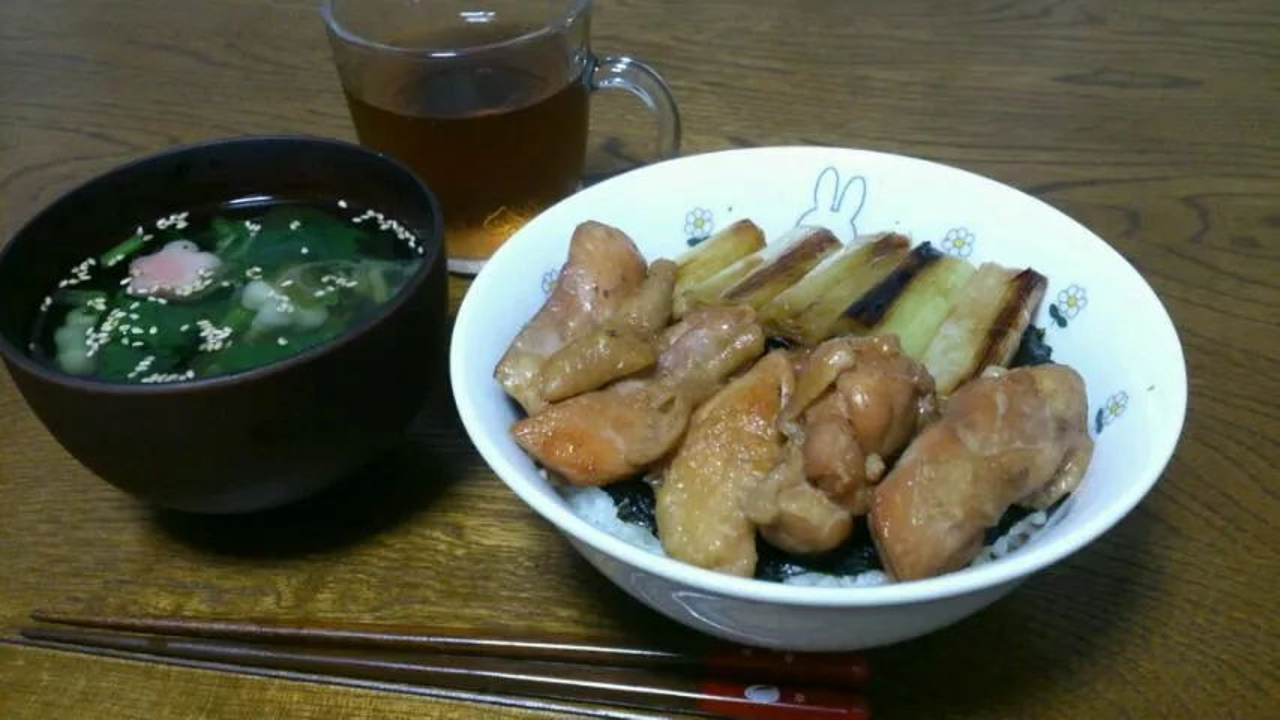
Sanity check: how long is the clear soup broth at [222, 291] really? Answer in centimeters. 9.8 centimeters
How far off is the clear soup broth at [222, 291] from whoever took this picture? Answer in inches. 15.3 inches
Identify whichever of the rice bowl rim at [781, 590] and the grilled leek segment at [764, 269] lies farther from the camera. the grilled leek segment
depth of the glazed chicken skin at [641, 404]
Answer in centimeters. 34.7 centimeters
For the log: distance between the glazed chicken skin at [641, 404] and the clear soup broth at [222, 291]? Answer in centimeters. 11.5 centimeters
